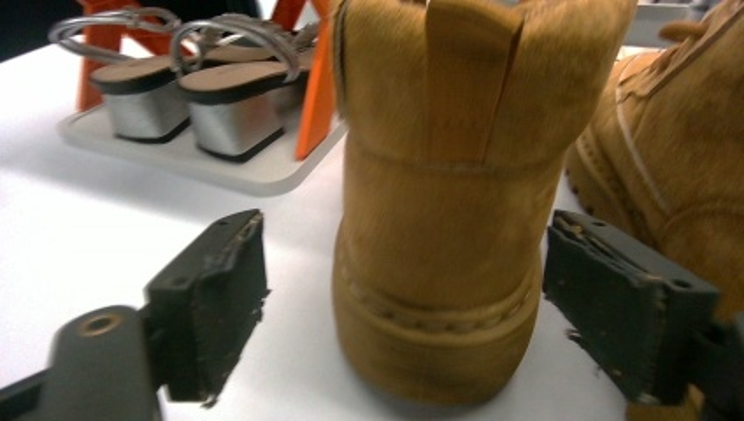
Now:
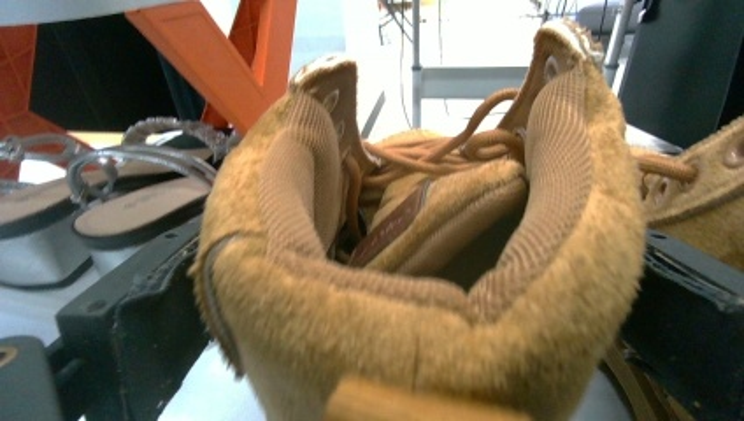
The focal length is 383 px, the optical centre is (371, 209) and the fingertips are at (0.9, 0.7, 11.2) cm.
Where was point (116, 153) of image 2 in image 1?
[213, 24]
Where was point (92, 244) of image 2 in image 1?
[193, 98]
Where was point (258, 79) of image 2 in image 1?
out of view
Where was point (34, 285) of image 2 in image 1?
[141, 138]
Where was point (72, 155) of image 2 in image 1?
[173, 28]
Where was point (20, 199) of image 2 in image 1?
[130, 65]
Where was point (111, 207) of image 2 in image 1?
[206, 73]
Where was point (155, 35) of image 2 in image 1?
out of view
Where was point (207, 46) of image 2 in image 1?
out of view
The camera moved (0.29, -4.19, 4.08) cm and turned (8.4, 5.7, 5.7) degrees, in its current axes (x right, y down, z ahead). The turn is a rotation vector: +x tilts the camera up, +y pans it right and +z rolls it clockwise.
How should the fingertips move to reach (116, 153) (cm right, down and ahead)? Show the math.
Same point in image 1: (213, 24)
Lens distortion: small
With the camera's turn undone = (213, 24) rotated by (-8.4, -5.7, -5.7) degrees = (162, 100)
Parallax in y = 100 − 153 = -53 px
Pixels from centre = 100 − 209 = -109 px
Depth = (focal length × move down − pixels from centre × move ahead) ÷ parallax = (383 × (-4.19) − (-109) × 4.08) ÷ (-53) = (-1604.77 − (-444.72)) ÷ (-53) = -1160.05 ÷ (-53) = 21.9 cm
Right of the camera ≈ -14.7 cm
Down from the camera ≈ -3.3 cm
From the fingertips = (right, down, depth) − fingertips = (-14.7, -3.3, 21.9) − (0.9, 0.7, 11.2) = (-15.6, -4.0, 10.7) cm
If I closed now, would that point be between the fingertips? no
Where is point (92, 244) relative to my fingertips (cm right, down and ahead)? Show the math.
Same point in image 1: (193, 98)
Lens distortion: small
With the camera's turn undone = (193, 98) rotated by (-8.4, -5.7, -5.7) degrees = (142, 173)
Parallax in y = 173 − 244 = -71 px
Pixels from centre = 173 − 209 = -36 px
Depth = (focal length × move down − pixels from centre × move ahead) ÷ parallax = (383 × (-4.19) − (-36) × 4.08) ÷ (-71) = (-1604.77 − (-146.88)) ÷ (-71) = -1457.89 ÷ (-71) = 20.5 cm
Right of the camera = (x − centre x) × depth ÷ focal length = (92 − 371) × 20.5 ÷ 383 = -14.9 cm
Down from the camera = (y − centre y) × depth ÷ focal length = (244 − 209) × 20.5 ÷ 383 = 1.9 cm
From the fingertips = (right, down, depth) − fingertips = (-14.9, 1.9, 20.5) − (0.9, 0.7, 11.2) = (-15.8, 1.2, 9.3) cm
If I closed now, would that point be between the fingertips? no
